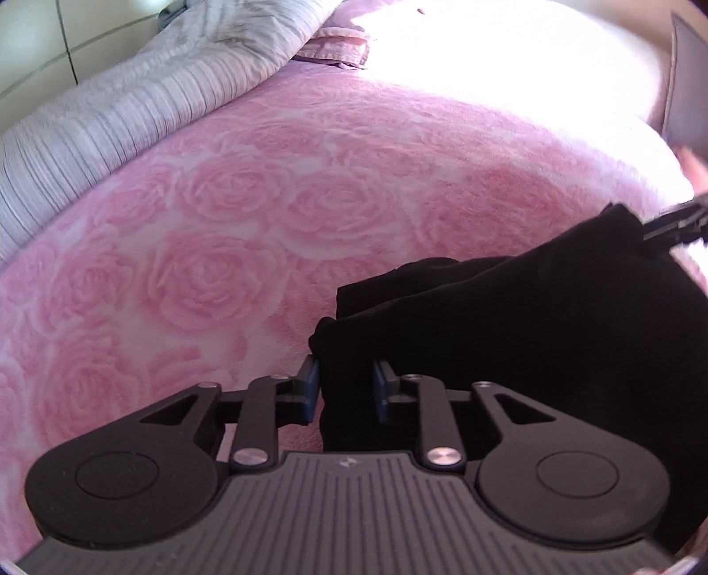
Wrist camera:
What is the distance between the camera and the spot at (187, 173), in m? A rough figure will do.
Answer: That's 0.36 meters.
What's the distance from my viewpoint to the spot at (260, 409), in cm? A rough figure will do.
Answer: 8 centimeters.
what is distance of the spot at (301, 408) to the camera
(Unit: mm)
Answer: The depth is 99 millimeters.
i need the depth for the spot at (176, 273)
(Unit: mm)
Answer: Depth: 256 millimeters.
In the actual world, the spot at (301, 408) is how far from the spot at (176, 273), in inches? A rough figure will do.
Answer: About 8 inches, straight-line.
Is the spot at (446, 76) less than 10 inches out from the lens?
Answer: No.
